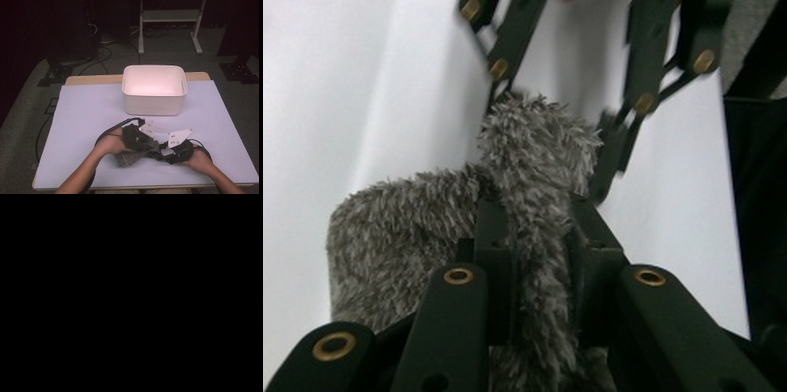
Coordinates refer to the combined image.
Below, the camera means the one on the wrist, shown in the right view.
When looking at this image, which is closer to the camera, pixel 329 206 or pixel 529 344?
pixel 529 344

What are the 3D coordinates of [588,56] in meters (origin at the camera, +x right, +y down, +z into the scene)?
(0.037, -0.082, 0.212)

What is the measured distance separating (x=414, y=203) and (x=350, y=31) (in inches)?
6.92

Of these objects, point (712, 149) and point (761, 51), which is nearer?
point (712, 149)

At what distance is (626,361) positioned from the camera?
0.07 metres

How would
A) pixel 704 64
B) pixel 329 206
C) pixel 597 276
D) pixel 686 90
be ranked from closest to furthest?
pixel 597 276, pixel 704 64, pixel 329 206, pixel 686 90

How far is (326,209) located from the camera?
0.18m

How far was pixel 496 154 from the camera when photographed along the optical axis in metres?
0.10

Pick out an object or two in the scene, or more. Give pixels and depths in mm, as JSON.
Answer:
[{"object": "fur", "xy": [539, 163], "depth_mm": 92}]

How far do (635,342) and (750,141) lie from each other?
309mm

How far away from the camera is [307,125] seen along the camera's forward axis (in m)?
0.20

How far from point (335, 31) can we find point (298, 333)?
177 millimetres

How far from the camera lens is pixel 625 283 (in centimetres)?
7.0

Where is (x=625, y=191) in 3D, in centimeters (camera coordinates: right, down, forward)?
(5.2, -0.2, 19.1)

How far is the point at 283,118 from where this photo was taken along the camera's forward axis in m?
0.20

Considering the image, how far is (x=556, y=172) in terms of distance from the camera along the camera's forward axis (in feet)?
0.30

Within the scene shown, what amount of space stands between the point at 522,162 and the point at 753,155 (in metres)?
0.28

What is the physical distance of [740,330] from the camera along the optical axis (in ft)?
0.57
